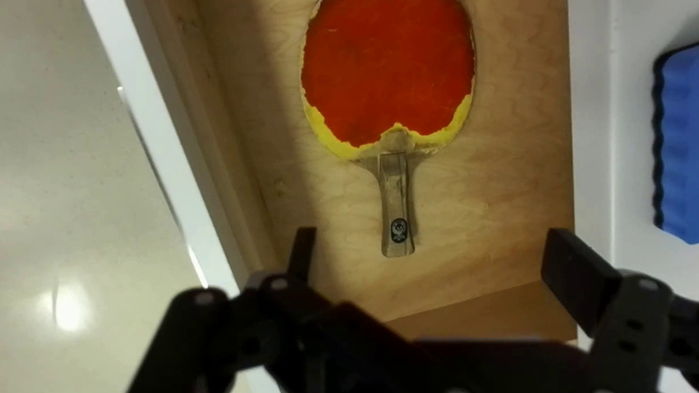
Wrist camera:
Give the depth of the racket near (x=387, y=64) relative to the camera. Measure in mm. A rough figure will do. Leave out the unit.
352
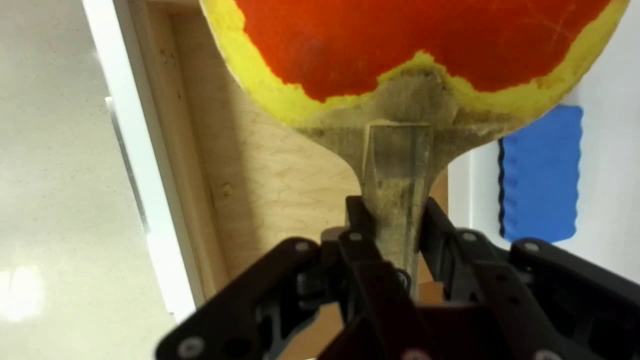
Give the depth of the blue sponge near (x=543, y=174) relative to the camera. Measure in mm. A rough figure will do. Leave out the unit.
273
